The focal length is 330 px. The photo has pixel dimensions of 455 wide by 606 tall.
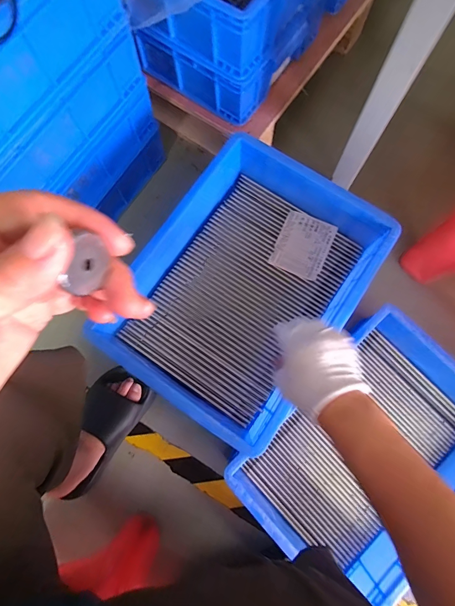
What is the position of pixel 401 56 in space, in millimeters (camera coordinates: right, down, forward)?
(207, -294, 398)

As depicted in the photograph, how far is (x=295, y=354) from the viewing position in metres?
0.379

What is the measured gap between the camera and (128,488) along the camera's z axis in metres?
0.617

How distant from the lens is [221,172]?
548 mm

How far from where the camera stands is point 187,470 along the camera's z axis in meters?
0.627

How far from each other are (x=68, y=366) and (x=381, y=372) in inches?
21.61

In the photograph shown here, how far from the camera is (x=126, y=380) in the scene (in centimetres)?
60.8

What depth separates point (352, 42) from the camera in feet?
2.606

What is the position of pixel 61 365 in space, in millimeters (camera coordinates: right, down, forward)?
(-209, 79, 420)

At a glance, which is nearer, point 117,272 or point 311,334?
point 117,272

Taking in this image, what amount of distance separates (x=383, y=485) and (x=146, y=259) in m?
0.402

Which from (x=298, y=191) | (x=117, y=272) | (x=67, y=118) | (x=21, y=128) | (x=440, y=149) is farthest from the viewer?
(x=440, y=149)

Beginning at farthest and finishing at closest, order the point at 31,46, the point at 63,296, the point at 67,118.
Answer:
1. the point at 67,118
2. the point at 31,46
3. the point at 63,296

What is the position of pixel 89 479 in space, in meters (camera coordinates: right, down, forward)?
(-0.236, 0.302, 0.570)

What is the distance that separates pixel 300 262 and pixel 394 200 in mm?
500

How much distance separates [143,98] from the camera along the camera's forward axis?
59.0cm

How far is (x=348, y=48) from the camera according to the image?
798 millimetres

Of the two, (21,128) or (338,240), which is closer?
(21,128)

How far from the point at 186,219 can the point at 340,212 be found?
0.250m

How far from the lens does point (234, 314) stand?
56.6 centimetres

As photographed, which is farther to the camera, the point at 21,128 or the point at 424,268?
the point at 424,268

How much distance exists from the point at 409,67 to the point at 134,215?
0.543m

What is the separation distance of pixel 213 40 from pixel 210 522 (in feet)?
2.659
